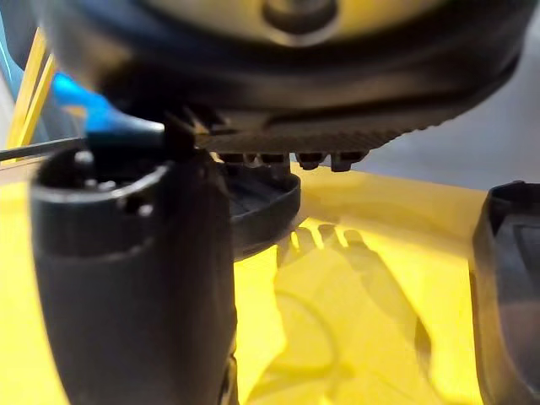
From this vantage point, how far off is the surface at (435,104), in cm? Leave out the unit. 5.4
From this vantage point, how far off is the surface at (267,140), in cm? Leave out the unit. 6.7
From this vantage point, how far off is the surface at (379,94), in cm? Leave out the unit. 5.3
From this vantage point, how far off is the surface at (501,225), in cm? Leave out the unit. 17.5
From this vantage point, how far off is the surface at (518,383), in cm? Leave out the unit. 9.1
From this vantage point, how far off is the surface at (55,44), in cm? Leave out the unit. 5.2
